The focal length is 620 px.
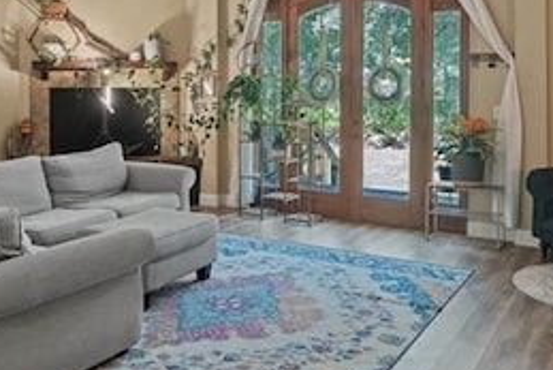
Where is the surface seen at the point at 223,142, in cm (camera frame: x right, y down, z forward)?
(-61, -51, 693)

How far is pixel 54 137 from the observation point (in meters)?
7.21

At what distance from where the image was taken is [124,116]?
7.07m

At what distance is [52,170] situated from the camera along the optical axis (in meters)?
4.90

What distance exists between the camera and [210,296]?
4067 millimetres

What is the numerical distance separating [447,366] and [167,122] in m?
4.77

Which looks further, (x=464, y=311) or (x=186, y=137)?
(x=186, y=137)

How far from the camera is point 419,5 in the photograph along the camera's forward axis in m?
5.76

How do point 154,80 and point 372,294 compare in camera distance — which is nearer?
point 372,294

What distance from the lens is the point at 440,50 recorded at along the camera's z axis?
18.8 feet

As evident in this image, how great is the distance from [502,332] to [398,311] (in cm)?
59

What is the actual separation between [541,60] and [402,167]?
1613 millimetres

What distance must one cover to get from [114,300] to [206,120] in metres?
3.97

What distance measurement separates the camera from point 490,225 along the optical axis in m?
5.63

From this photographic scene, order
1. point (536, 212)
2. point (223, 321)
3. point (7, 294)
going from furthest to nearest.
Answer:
point (536, 212) → point (223, 321) → point (7, 294)

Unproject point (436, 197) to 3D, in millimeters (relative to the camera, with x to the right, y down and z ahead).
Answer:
(1491, 87, 5903)

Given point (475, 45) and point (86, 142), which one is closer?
point (475, 45)

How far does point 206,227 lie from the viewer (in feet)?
13.8

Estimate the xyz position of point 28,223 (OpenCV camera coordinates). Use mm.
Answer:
(-1655, 236, 4145)

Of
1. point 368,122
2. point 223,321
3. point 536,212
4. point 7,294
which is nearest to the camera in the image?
point 7,294

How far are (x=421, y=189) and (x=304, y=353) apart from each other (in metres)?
3.11

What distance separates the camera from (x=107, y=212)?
14.8ft

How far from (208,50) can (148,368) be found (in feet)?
14.3
